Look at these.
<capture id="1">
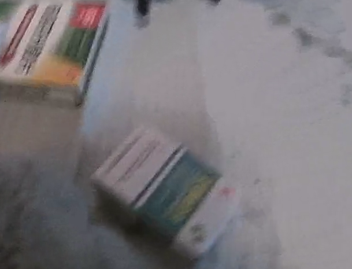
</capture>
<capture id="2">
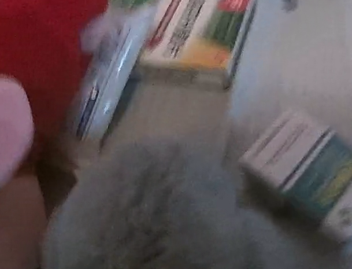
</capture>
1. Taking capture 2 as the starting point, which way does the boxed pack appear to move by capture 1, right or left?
left
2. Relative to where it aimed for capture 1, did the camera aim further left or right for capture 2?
left
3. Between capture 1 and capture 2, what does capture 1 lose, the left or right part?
left
